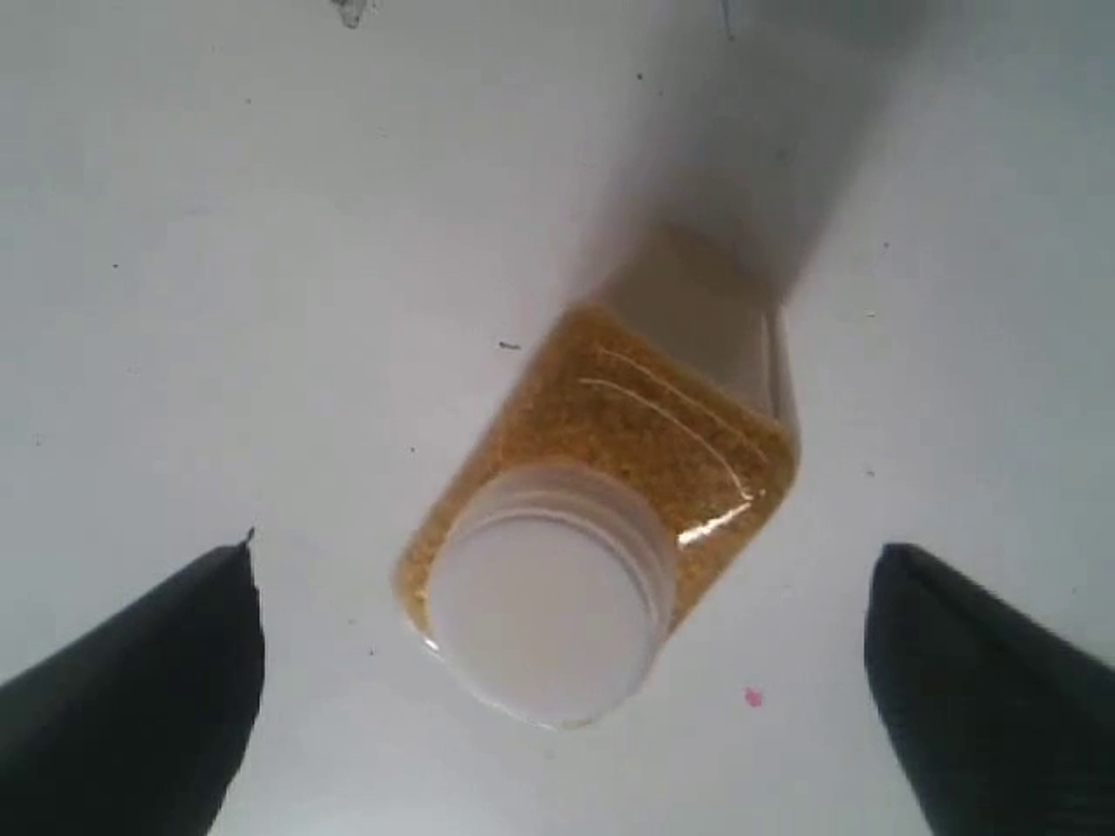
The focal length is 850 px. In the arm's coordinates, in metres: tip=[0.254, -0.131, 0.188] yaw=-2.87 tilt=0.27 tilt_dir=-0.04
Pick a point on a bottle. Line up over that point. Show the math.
Bottle: at (636, 457)
Going straight down, the gripper lands at: (597, 543)
Offset right in the picture ≈ 0.003 m
Offset up in the picture ≈ 0.007 m
Picture right, in the arm's axes = (cos(yaw), sin(yaw)) = (cos(-2.87), sin(-2.87)) = (-0.963, -0.268)
Picture up, in the arm's axes = (-sin(yaw), cos(yaw)) = (0.268, -0.963)
Move = offset right × picture right + offset up × picture up = 0.003 × (-0.963, -0.268) + 0.007 × (0.268, -0.963) = (-0.001, -0.008) m
Target = tip + move = (0.254, -0.131) + (-0.001, -0.008) = (0.253, -0.139) m
Distance to move = √((-0.001)² + (-0.008)²) = 0.008 m
Lined up to begin with (within 0.02 m)? 0.008 < 0.02, so yes
